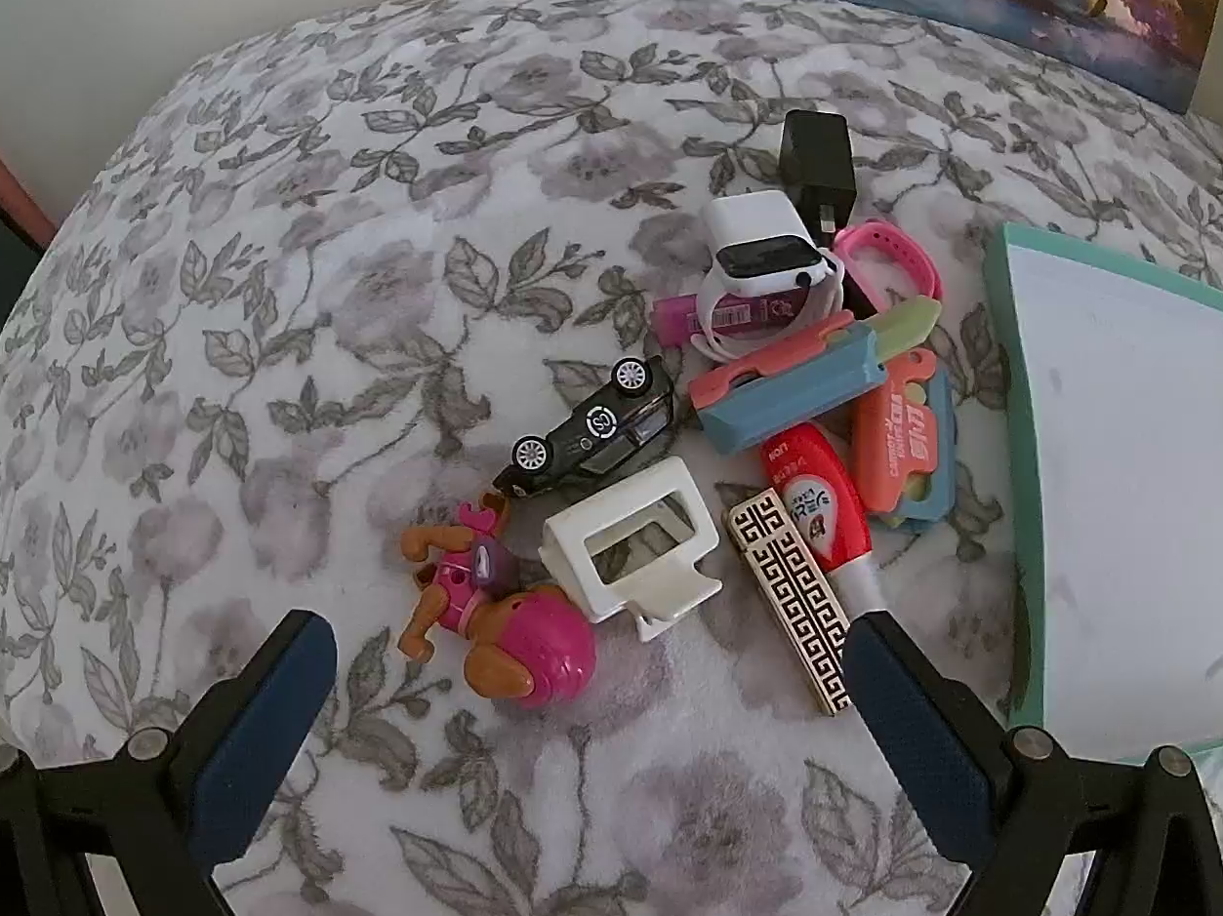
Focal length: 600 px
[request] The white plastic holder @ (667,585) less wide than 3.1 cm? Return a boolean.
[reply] False
